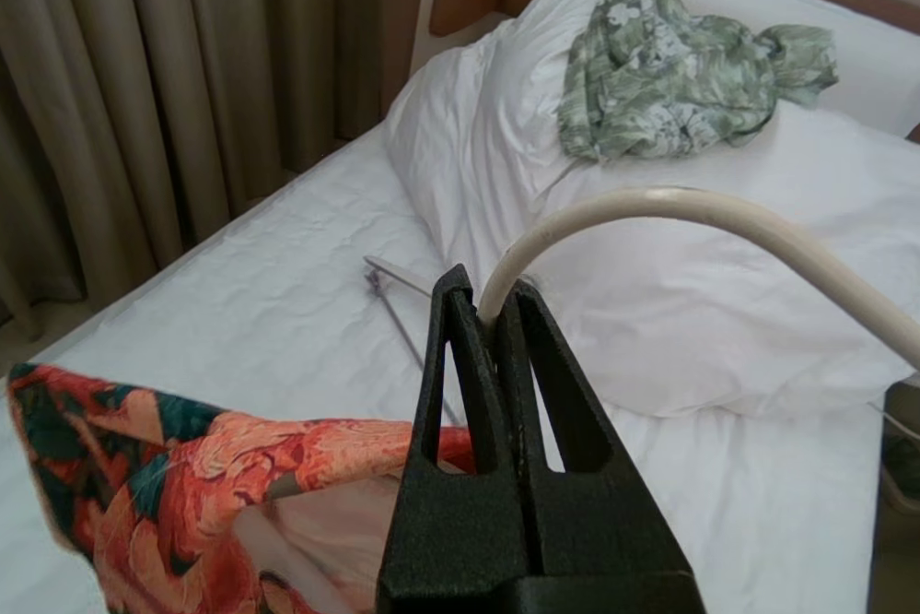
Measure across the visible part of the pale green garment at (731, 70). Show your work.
Physical size ≈ 41.9 cm
Edge pixels: (565, 70), (836, 70)
Size in pixels = 836 - 565 = 271 px
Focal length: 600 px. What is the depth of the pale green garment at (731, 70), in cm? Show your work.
Distance from the camera = focal length × physical size / size in pixels = 600 × 41.9 / 271 = 92.8 cm
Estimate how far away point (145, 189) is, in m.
1.532
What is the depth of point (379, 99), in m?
1.924
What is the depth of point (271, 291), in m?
1.038
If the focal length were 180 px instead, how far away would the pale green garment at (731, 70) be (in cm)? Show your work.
Distance from the camera = focal length × physical size / size in pixels = 180 × 41.9 / 271 = 27.8 cm
